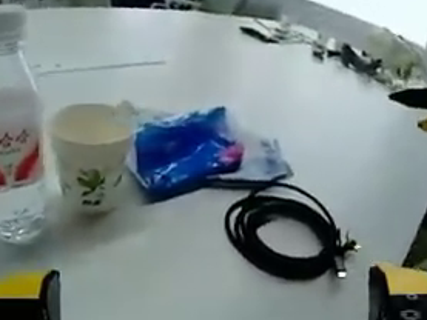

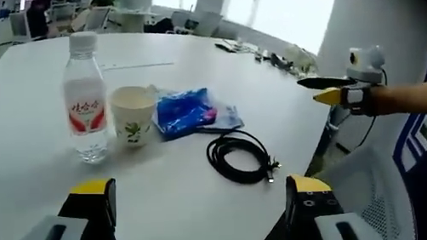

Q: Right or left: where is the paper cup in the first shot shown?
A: Left
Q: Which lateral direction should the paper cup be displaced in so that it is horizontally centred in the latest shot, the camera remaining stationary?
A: Right
